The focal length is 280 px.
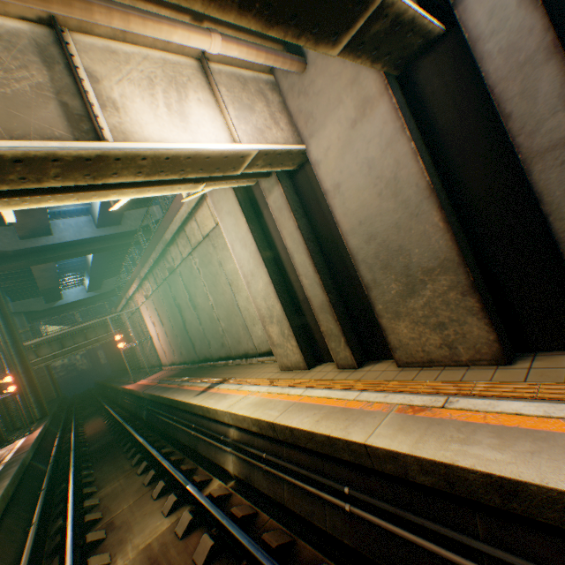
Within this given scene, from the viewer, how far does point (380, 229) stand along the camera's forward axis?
14.4ft

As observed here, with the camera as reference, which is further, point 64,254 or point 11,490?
point 64,254

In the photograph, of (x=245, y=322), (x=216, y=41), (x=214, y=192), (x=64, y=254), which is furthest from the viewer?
(x=64, y=254)

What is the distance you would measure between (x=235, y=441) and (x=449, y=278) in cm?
536

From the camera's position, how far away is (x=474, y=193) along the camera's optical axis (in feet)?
12.1

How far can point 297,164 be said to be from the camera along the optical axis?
216 inches

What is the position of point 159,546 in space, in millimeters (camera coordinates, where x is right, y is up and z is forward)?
(-2123, -4559, 4871)

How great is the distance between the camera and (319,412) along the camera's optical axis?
4.52 meters

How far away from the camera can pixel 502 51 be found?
2.86m

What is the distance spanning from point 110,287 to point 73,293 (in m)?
5.22

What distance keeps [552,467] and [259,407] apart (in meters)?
4.54

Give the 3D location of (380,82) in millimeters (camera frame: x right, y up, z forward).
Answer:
(1318, 2676, 3781)

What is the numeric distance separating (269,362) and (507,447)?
7.16 m

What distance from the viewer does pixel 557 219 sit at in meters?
2.93

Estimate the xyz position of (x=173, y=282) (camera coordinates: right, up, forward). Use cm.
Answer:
(-548, -2, 1419)

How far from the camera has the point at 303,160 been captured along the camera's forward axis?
5.38m

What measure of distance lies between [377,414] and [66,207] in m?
28.9

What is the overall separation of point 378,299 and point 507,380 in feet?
6.52

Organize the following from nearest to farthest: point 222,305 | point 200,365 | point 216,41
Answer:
point 216,41
point 222,305
point 200,365

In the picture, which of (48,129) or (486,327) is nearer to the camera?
(48,129)

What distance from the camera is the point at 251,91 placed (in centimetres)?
475

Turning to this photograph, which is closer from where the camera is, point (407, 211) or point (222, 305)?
point (407, 211)

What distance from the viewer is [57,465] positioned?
42.1 feet
